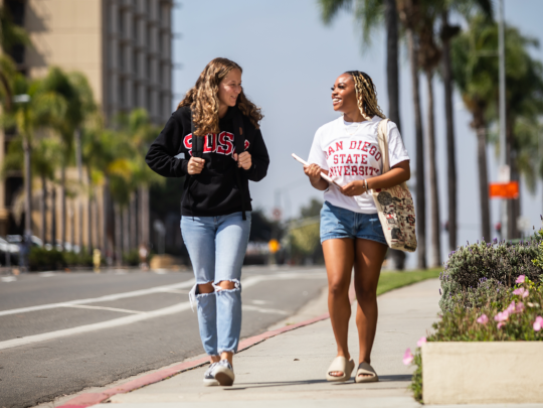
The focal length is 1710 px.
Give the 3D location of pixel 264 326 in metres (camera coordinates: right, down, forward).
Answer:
(-0.09, 1.61, 22.41)

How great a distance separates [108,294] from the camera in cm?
3215

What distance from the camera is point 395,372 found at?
1212 centimetres

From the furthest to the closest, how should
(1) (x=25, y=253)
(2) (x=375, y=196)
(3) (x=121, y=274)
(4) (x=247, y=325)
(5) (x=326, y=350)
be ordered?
1. (1) (x=25, y=253)
2. (3) (x=121, y=274)
3. (4) (x=247, y=325)
4. (5) (x=326, y=350)
5. (2) (x=375, y=196)

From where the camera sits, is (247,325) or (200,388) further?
(247,325)

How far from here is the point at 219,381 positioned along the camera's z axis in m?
11.0

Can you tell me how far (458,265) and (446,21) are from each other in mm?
55739

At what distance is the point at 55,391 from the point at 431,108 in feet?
180

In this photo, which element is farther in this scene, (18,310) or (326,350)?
(18,310)

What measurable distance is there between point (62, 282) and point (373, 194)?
97.0 feet

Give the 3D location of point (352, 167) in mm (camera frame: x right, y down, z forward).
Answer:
(538, -240, 11320)

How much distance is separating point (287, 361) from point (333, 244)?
2831 mm

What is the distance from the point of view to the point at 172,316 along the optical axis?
80.3 ft

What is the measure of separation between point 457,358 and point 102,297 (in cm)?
2145

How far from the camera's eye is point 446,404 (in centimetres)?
941

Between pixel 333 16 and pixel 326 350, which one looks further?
pixel 333 16

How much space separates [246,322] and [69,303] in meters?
5.14

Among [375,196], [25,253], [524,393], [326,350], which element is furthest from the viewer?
[25,253]

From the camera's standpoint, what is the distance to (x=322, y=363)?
13.4 m

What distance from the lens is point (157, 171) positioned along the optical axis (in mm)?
11492

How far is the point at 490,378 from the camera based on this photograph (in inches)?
370

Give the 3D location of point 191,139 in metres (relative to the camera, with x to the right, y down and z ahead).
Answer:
(-0.54, -0.43, 11.50)

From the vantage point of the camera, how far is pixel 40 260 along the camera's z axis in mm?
72372
